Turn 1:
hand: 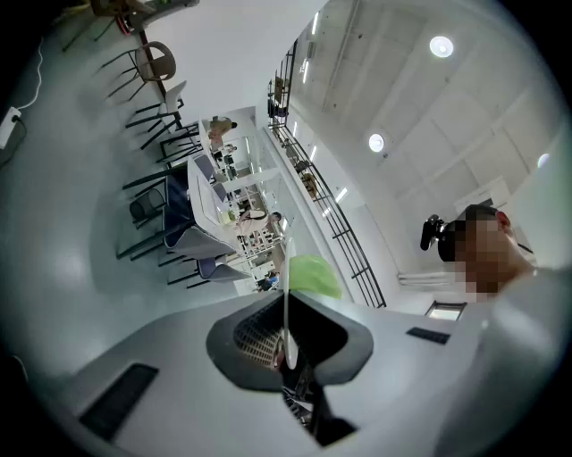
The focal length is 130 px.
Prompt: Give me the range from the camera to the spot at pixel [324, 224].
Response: ~12 ft

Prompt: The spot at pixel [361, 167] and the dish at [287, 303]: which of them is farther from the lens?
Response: The spot at pixel [361, 167]

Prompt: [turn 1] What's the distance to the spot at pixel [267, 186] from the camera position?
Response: ~15 ft

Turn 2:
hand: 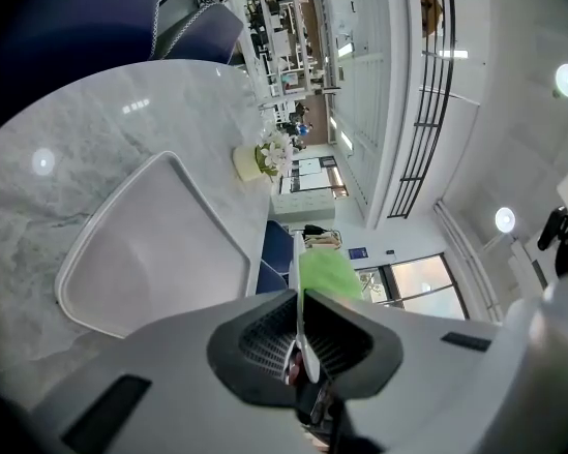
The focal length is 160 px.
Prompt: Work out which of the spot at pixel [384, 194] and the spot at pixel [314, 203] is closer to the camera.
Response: The spot at pixel [384, 194]

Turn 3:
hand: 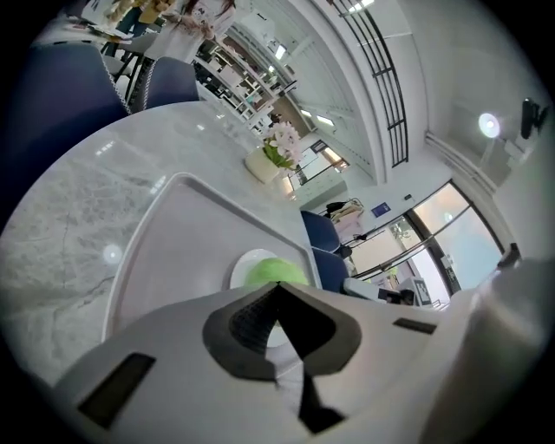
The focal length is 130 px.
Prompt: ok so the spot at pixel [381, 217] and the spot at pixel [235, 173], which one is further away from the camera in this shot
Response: The spot at pixel [381, 217]

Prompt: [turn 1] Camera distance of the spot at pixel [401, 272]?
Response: ~12 ft

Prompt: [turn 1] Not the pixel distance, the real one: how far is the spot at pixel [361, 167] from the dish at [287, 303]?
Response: ~18 ft

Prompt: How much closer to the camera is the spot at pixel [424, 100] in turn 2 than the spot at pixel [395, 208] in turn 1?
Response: 7 ft

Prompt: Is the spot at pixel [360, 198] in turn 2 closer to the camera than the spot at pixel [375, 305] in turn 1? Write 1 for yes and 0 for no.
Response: 0

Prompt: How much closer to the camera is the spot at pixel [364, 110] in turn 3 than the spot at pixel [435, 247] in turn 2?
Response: 4 ft

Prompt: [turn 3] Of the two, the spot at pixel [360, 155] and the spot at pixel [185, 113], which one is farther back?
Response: The spot at pixel [360, 155]

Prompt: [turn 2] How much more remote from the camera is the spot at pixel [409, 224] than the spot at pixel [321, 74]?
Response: ~6 ft

